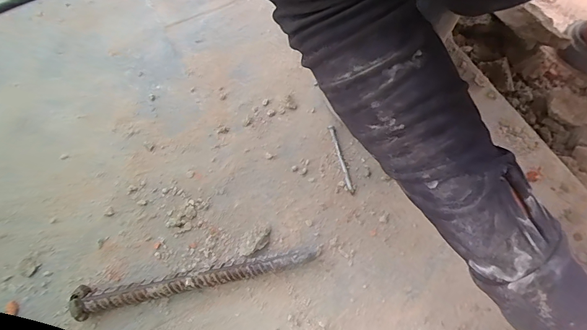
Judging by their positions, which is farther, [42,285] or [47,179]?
[47,179]

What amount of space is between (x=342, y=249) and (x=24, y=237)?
0.286 metres

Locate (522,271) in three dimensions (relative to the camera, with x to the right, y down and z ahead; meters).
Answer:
(0.119, 0.055, 0.188)

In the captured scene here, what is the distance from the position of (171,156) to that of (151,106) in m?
0.064

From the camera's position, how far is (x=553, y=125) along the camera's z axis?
417mm

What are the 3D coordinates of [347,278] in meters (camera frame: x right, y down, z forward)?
(0.046, 0.099, 0.311)

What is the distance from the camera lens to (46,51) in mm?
407

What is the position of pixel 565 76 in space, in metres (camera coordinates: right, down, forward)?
(0.346, -0.113, 0.465)

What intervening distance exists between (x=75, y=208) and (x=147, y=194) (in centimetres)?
6.7

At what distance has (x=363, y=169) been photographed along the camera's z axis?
1.158 feet

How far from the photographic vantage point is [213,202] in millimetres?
336

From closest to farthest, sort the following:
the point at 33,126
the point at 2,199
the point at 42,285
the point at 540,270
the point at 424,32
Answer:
the point at 540,270, the point at 424,32, the point at 42,285, the point at 2,199, the point at 33,126

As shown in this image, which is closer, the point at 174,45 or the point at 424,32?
the point at 424,32

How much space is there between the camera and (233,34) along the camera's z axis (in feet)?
1.387

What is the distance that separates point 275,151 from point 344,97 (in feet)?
0.523

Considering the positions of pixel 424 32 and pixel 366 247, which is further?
pixel 366 247

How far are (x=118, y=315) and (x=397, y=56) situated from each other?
289mm

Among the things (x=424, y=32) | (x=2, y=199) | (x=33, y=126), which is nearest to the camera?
(x=424, y=32)

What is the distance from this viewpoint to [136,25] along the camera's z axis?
422 millimetres

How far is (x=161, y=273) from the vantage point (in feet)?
1.012

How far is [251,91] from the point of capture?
0.390 meters

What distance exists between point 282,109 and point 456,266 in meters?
0.222

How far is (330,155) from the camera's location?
1.175ft
